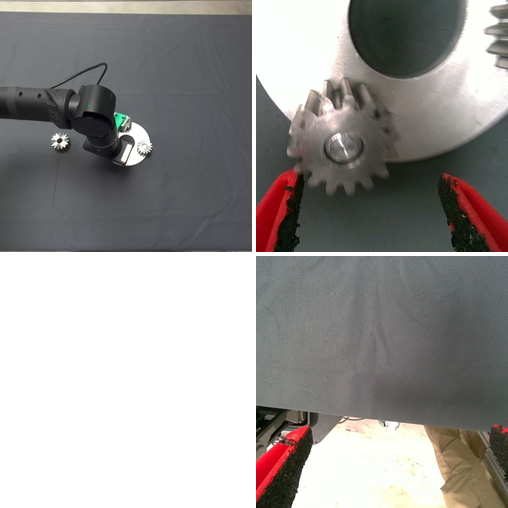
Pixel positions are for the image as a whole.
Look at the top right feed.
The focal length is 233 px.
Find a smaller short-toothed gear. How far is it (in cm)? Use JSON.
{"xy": [343, 145], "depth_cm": 8.5}
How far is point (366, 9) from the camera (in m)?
0.10
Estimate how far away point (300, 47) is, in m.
0.10
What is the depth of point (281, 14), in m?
0.09
